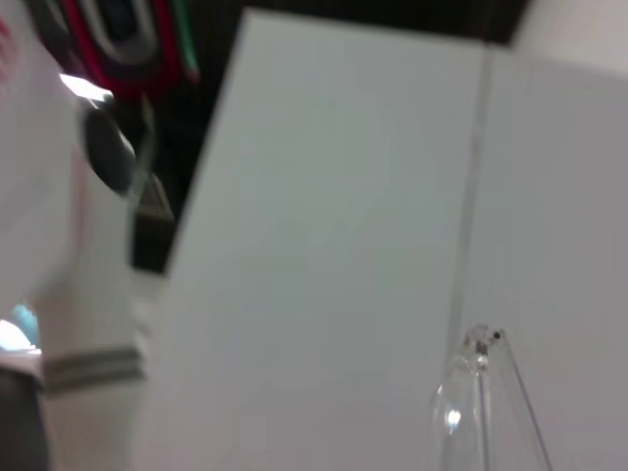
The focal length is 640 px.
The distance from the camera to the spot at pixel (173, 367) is 82.5 centimetres.
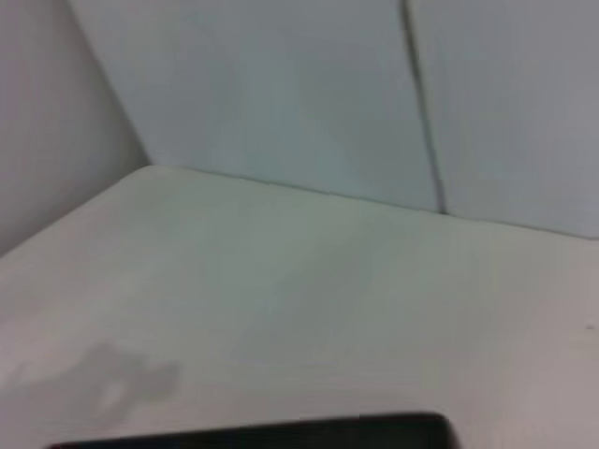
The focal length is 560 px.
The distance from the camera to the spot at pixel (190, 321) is 40.2 centimetres.
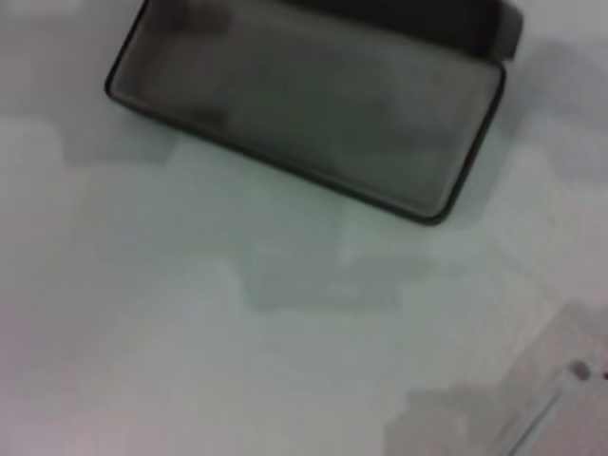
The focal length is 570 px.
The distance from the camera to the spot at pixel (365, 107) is 23.1 centimetres.
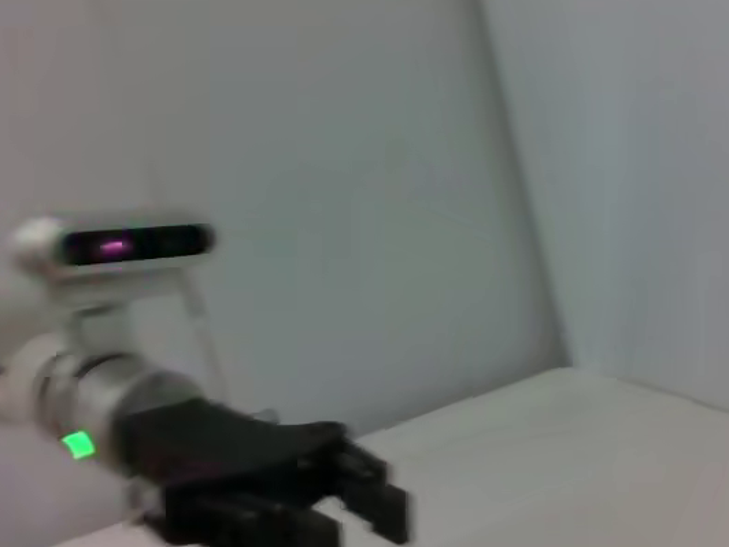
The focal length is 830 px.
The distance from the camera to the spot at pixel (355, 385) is 82.9 centimetres.
